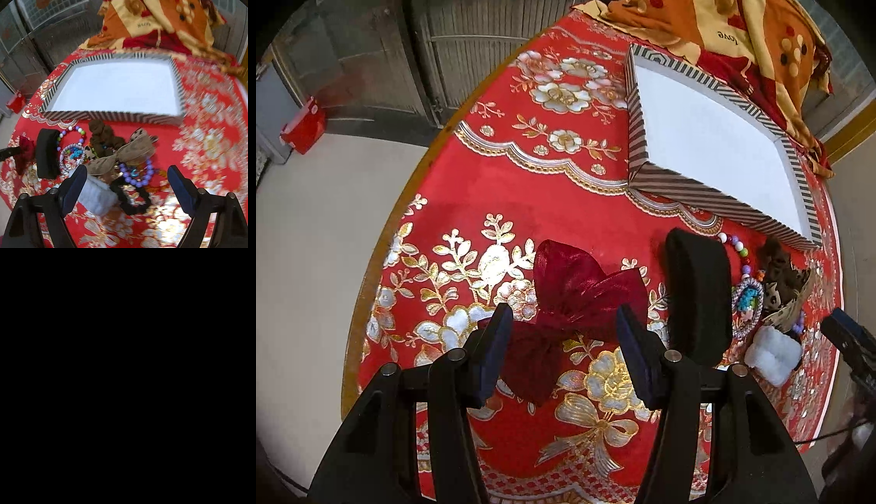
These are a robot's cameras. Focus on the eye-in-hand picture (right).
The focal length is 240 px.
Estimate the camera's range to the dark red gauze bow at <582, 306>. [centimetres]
Somewhere near 13.8 cm.

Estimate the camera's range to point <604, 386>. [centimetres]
Somewhere near 14.6 cm.

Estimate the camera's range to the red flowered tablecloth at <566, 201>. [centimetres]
Somewhere near 17.6 cm.

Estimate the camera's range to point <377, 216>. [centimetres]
Somewhere near 93.8 cm.

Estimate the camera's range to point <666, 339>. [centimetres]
Somewhere near 16.0 cm.

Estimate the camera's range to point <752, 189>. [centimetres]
Somewhere near 21.9 cm.

